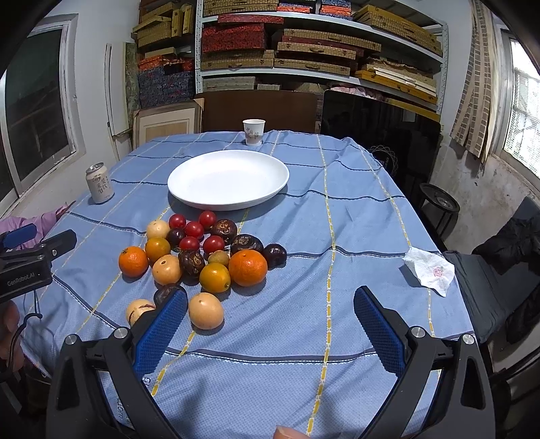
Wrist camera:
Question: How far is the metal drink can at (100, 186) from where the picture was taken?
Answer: Approximately 367mm.

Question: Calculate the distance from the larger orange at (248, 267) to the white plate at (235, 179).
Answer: Best guess: 277mm.

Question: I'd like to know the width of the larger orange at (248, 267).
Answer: It's about 46mm across.

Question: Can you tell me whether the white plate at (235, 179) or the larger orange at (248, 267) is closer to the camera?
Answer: The larger orange, it seems.

